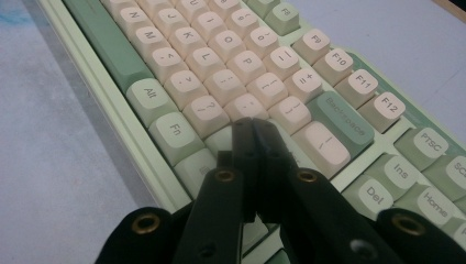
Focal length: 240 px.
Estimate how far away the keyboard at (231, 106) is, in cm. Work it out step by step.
Real size: about 20.0 cm
Edges: (89, 89), (447, 133)
Size in the image = sqrt((447 - 89)^2 + (133 - 89)^2) = 361 px
Distance = focal length * real size / size in the image = 240 * 20.0 / 361 = 13.3 cm
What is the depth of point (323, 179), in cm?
7.0
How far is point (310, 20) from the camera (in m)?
0.23
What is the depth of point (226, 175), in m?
0.07
